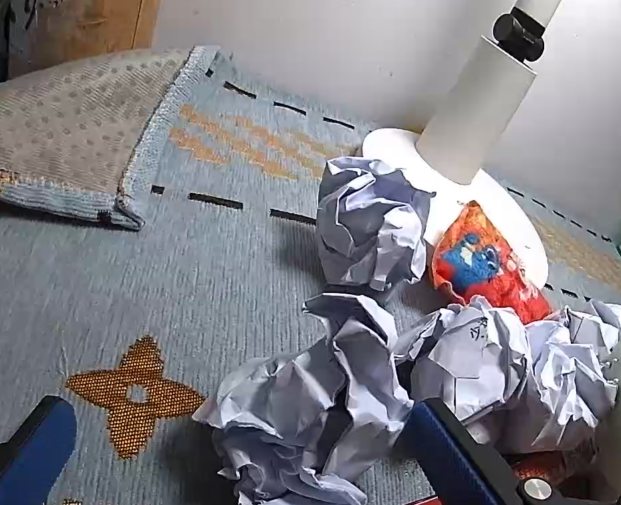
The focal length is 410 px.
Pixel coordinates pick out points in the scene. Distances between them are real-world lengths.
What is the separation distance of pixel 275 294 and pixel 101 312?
0.223 feet

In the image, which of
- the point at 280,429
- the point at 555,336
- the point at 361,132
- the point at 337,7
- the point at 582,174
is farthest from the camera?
the point at 582,174

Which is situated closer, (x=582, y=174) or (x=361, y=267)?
(x=361, y=267)

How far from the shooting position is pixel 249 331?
14.7 cm

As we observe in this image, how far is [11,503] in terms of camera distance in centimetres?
5.4

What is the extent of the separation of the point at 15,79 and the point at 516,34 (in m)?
0.280

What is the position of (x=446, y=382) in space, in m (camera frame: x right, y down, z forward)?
(0.045, 0.041, 0.124)

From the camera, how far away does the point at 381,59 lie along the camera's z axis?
0.287m

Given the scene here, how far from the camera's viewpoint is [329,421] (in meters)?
0.089

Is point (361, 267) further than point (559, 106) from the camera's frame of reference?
No

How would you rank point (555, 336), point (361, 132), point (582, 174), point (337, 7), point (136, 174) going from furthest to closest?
point (582, 174) → point (361, 132) → point (337, 7) → point (136, 174) → point (555, 336)

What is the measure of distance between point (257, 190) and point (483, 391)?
14.1 cm

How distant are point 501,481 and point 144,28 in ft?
0.814

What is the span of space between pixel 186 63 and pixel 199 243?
0.110 meters

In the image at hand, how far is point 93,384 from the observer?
109 millimetres

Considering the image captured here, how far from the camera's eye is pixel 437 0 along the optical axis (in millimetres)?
254

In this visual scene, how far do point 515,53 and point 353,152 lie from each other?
134 mm

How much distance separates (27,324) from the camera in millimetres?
111

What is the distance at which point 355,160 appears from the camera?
0.172m

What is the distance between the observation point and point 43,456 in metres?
0.072

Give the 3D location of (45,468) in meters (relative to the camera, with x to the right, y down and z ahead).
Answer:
(-0.060, 0.050, 0.071)

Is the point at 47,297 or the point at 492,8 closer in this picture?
the point at 47,297

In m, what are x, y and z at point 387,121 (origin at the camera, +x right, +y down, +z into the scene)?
(0.066, -0.108, 0.325)
